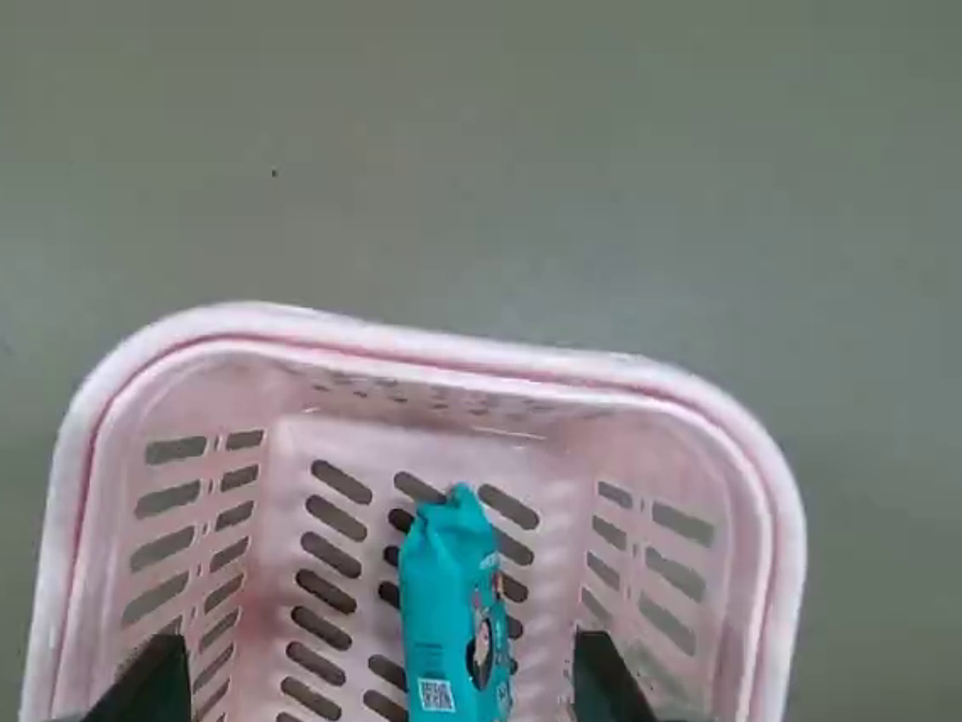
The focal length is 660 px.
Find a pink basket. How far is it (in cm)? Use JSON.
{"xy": [249, 448], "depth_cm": 28.4}
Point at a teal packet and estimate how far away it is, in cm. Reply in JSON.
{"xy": [448, 562], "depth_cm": 27.4}
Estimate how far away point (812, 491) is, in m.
0.32
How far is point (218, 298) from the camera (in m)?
0.32
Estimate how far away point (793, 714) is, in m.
0.32
